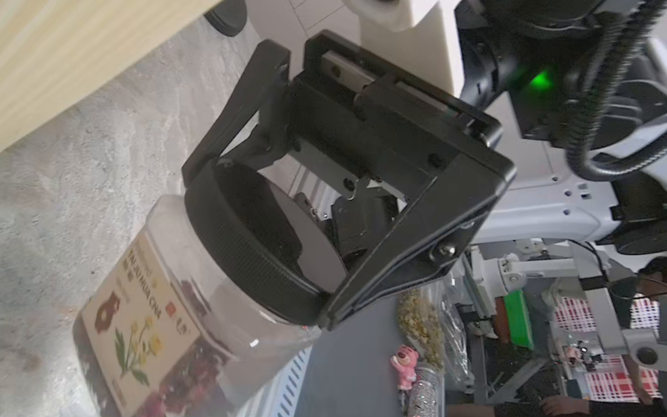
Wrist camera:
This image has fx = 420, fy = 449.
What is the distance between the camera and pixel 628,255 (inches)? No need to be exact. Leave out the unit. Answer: 19
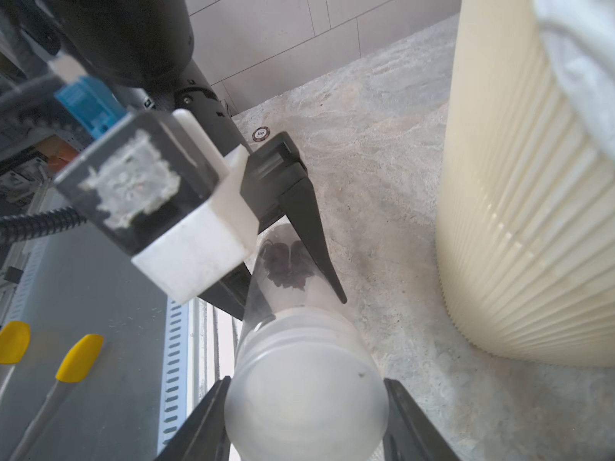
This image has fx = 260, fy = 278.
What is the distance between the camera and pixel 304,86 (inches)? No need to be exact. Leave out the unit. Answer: 25
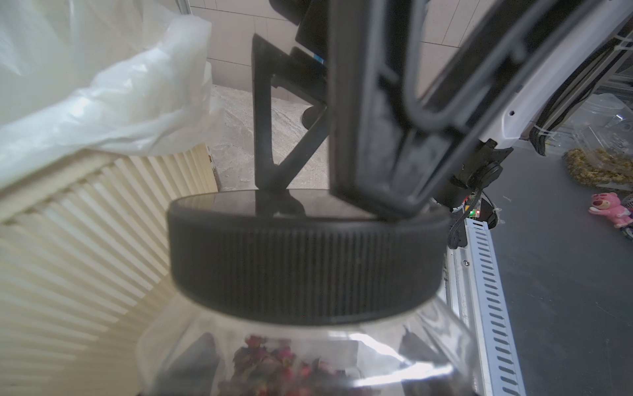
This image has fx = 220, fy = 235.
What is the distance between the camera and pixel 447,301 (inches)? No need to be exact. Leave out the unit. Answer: 13
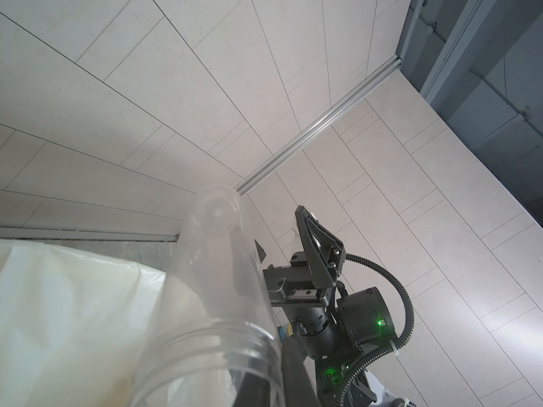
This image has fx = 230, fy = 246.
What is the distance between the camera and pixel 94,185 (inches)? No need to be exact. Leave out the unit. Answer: 19
